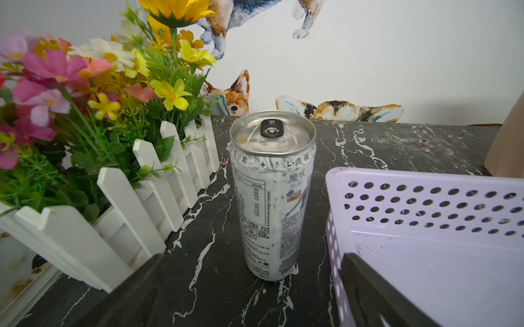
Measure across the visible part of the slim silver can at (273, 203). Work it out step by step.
True size ≈ 14.7 cm
Opposite edges: (273, 110), (273, 280)
Apparent size = 280 - 110 = 170 px
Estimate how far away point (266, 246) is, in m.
0.144
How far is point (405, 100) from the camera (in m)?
0.412
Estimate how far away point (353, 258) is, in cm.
8.6
